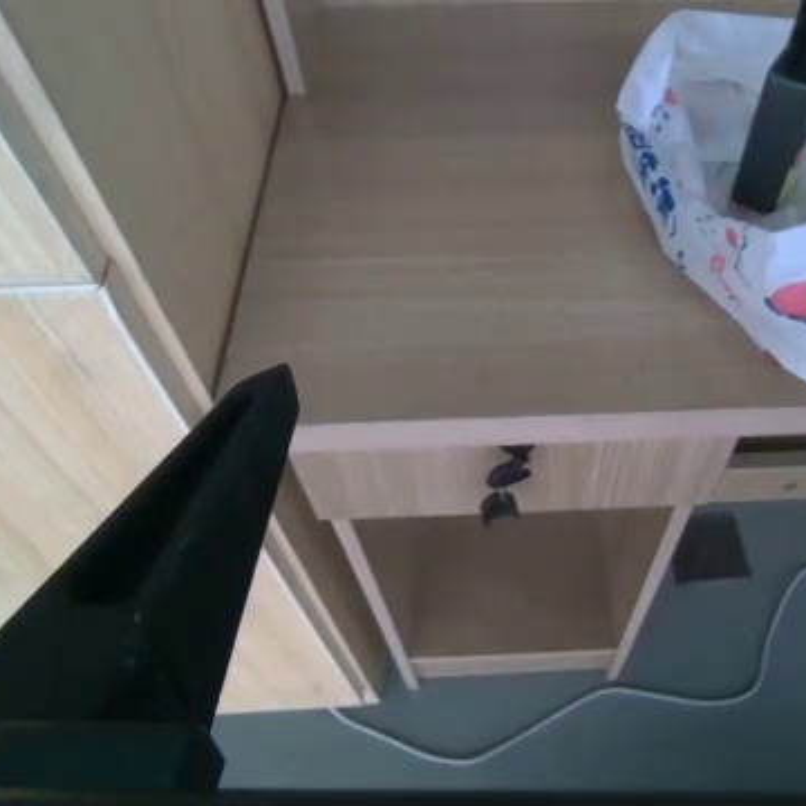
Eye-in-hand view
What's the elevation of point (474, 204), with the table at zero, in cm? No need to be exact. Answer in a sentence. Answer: Point (474, 204) is 0 centimeters above the table.
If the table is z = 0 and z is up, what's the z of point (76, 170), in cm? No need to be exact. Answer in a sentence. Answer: Relative to the table, the height of point (76, 170) is 15 centimeters.
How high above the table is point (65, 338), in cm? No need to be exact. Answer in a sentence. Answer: Point (65, 338) is 7 centimeters above the table.
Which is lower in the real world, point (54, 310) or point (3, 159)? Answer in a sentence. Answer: The one that's lower is point (54, 310).
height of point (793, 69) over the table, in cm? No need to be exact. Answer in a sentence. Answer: Measured up from the table, point (793, 69) is at 11 centimeters.
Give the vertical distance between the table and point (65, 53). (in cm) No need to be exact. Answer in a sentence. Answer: Measured up from the table, point (65, 53) is at 19 centimeters.
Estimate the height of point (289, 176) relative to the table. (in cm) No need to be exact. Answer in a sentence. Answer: Measured up from the table, point (289, 176) is at 0 centimeters.
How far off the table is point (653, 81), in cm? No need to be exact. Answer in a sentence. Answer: Measured up from the table, point (653, 81) is at 7 centimeters.
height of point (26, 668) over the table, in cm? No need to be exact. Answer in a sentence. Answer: Measured up from the table, point (26, 668) is at 28 centimeters.
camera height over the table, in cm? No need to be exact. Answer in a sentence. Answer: The camera is 36 centimeters above the table.
